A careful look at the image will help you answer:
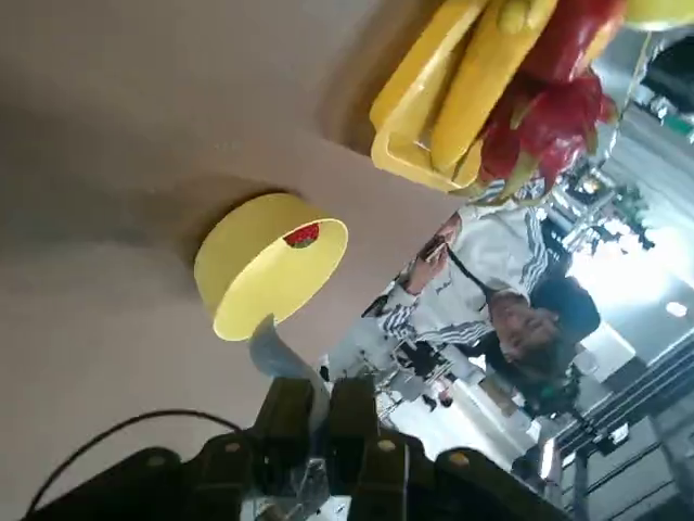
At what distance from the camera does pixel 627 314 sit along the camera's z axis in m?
5.265

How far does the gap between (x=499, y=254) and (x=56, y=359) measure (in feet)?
3.950

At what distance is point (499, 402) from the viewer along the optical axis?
212.3cm

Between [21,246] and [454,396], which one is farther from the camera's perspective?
[454,396]

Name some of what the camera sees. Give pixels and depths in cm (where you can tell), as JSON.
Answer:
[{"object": "yellow bowl", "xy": [259, 278], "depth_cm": 34.2}, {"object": "spoon", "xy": [284, 360]}, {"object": "person", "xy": [510, 309], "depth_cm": 127.0}]

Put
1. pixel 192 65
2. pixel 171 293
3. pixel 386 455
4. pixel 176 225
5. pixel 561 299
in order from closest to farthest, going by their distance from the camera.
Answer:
pixel 386 455 → pixel 192 65 → pixel 176 225 → pixel 171 293 → pixel 561 299

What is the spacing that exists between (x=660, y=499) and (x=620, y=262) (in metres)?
2.629

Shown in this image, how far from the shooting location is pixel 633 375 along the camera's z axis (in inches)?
214.06

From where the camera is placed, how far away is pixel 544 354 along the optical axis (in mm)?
1180

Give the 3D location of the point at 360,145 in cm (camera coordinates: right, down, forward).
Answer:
(0.8, -9.4, 33.2)

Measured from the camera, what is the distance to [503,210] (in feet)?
4.168

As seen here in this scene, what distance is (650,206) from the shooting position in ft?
15.902

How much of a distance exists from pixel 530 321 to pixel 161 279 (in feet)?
3.801

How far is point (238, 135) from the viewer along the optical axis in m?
0.236

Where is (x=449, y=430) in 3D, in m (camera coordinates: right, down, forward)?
(1.480, 2.470, 6.241)

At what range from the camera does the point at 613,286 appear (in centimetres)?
522.5

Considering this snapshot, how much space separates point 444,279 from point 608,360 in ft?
17.680

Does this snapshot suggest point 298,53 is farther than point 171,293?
No
